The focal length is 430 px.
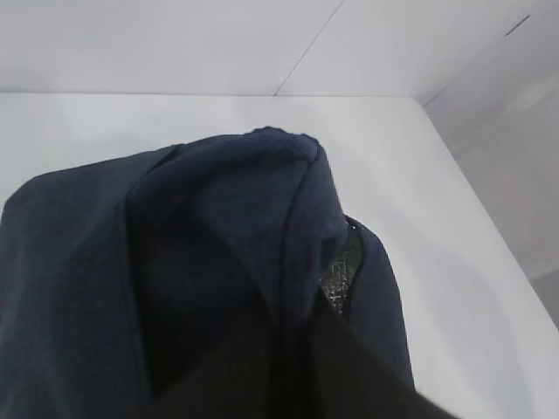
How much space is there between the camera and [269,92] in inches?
24.76

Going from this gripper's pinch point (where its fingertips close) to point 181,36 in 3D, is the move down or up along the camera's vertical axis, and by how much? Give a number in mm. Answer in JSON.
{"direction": "up", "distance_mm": 206}

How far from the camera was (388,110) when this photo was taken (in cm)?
77.0

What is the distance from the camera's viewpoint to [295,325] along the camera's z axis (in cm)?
9.1

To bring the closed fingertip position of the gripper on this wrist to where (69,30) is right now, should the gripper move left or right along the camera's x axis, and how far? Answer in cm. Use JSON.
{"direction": "left", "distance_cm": 19.7}

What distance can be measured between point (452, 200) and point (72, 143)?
58.5 centimetres

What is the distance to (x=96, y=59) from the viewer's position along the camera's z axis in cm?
44.6

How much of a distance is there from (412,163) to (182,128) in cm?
40.2

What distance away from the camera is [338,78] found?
0.674m

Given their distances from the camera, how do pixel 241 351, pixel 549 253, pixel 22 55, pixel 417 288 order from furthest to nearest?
pixel 549 253 > pixel 417 288 > pixel 22 55 > pixel 241 351

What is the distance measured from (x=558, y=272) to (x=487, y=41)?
1.485 feet

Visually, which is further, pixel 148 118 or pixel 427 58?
pixel 427 58

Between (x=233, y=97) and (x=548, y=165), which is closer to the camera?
(x=233, y=97)

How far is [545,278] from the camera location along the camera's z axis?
83.5 centimetres

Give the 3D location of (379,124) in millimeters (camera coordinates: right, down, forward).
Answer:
(170, -121, 734)

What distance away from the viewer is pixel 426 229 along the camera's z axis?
2.168 ft

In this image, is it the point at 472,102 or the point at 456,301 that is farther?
the point at 472,102

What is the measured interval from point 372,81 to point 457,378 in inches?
18.24

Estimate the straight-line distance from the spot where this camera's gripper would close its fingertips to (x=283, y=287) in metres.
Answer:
0.030

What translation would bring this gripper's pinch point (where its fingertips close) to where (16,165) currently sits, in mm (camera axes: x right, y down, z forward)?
(-246, -63, 281)

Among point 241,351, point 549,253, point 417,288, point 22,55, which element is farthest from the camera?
point 549,253

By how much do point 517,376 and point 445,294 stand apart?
0.484 ft

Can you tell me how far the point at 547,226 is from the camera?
0.860 m

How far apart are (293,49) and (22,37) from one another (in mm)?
308

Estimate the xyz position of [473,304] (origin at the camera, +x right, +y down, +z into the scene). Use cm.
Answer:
(28.2, 15.9, 63.0)

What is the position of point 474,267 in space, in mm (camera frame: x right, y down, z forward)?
(304, 113, 674)

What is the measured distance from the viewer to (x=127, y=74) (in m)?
0.483
